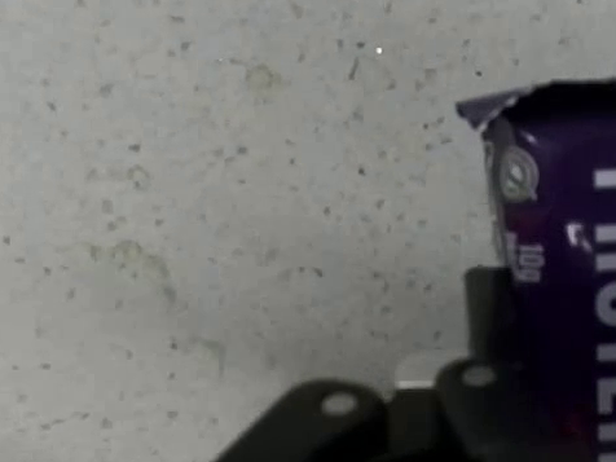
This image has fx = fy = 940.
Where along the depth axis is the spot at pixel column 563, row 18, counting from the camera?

0.234 m

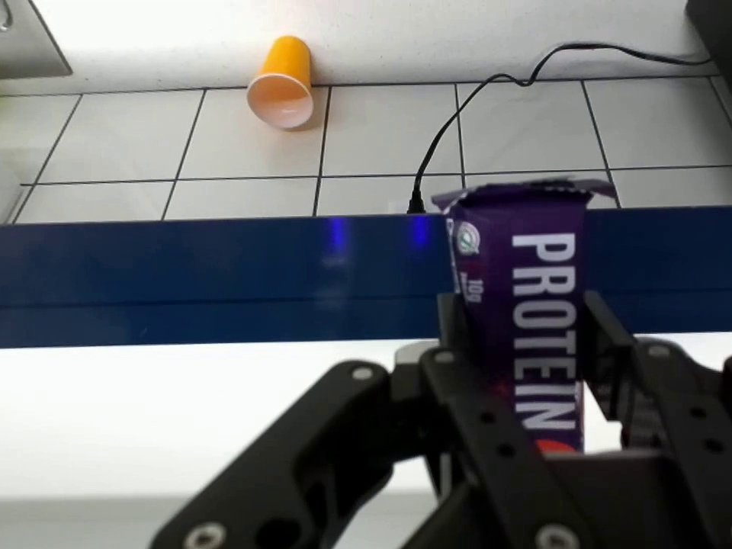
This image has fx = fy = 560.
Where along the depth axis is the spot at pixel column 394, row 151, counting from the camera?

0.809 m

